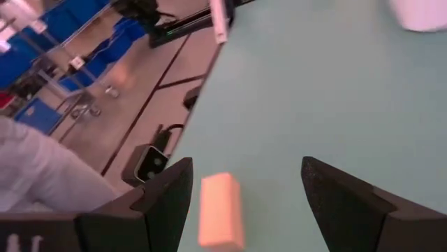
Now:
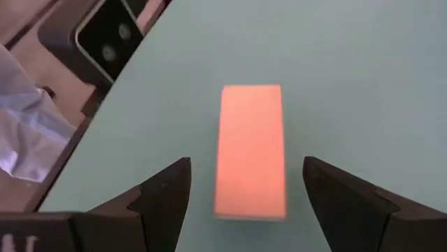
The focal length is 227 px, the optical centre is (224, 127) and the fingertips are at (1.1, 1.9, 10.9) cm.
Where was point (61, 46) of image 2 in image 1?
[131, 179]
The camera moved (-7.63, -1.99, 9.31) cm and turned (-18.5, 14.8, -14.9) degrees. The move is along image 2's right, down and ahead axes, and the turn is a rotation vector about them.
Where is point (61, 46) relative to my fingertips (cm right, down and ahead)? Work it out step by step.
Same point in image 1: (131, 179)
Lens distortion: small, but the point shifts too little to triangulate reliably
Estimated depth ~ 13.4 cm
Right of the camera = (x - centre x) * depth / focal length = (61 - 224) * 13.4 / 227 = -9.6 cm
Down from the camera = (y - centre y) * depth / focal length = (46 - 127) * 13.4 / 227 = -4.8 cm
Offset = (right, down, depth) - fingertips = (-9.6, -4.8, 13.4) - (1.1, 1.9, 10.9) = (-10.7, -6.7, 2.5) cm
If I closed now, would that point be between the fingertips? no
